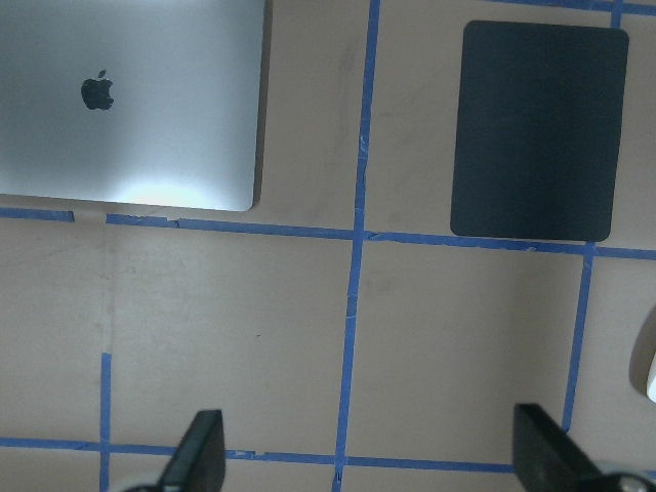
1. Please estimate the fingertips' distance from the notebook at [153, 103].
approx 394 mm
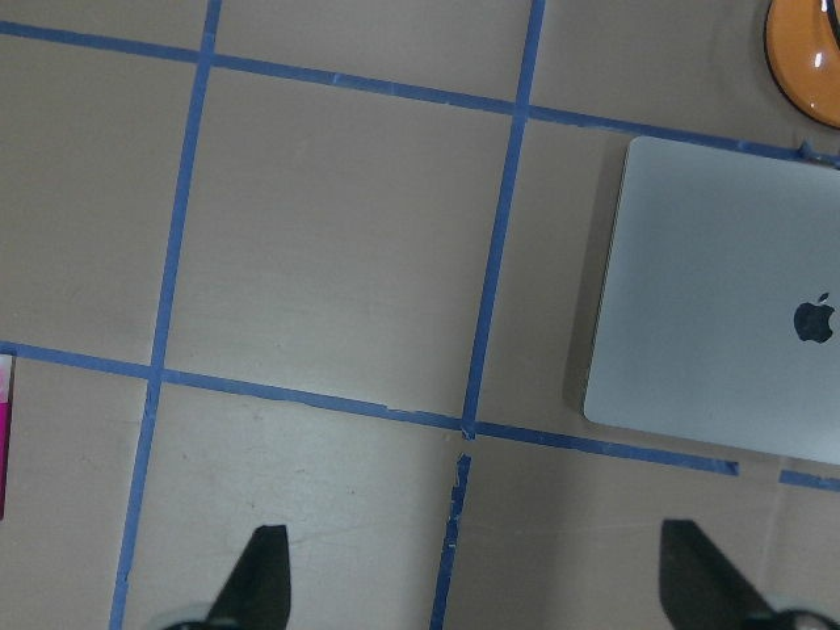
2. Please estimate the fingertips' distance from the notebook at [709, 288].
approx 360 mm
